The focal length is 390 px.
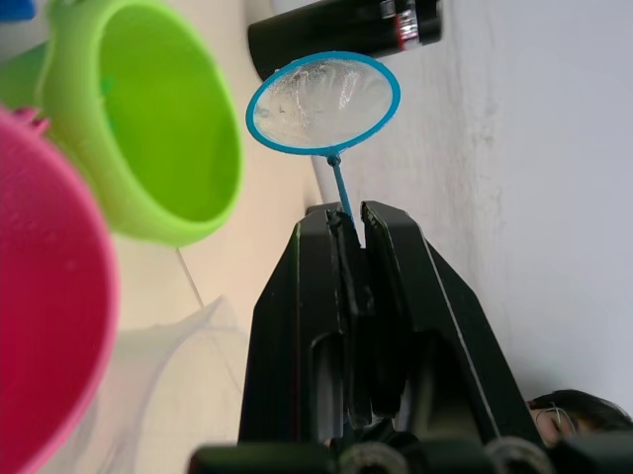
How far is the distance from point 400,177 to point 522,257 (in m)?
0.277

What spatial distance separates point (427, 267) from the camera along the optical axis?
66mm

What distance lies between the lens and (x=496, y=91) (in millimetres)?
596

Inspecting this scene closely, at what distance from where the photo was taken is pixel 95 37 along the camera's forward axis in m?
0.145

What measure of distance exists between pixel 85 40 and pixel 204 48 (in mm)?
72

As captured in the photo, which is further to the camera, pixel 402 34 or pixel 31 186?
pixel 402 34

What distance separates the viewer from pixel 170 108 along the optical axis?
0.719ft

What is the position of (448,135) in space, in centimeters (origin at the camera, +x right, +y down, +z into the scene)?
(22.1, -16.5, 65.2)

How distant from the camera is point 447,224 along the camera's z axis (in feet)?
2.401

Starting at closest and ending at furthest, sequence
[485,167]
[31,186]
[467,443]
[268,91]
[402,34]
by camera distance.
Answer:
[467,443] < [31,186] < [268,91] < [402,34] < [485,167]

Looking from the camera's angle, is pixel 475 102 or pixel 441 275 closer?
pixel 441 275

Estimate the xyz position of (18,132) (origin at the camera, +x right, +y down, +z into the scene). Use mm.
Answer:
(-95, -32, 122)

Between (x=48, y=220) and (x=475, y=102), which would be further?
(x=475, y=102)

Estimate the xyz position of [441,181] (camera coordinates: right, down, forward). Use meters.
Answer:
(0.223, -0.095, 0.696)

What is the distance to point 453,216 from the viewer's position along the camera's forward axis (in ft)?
2.370

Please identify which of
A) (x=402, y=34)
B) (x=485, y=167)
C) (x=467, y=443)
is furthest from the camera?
(x=485, y=167)

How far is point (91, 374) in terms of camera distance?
5.15 inches

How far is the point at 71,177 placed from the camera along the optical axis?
0.437 ft

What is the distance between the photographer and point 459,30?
0.560 metres

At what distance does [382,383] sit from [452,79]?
2.063 feet

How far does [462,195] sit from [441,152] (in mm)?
89

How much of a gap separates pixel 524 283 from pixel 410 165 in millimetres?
326

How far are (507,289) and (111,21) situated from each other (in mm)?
786
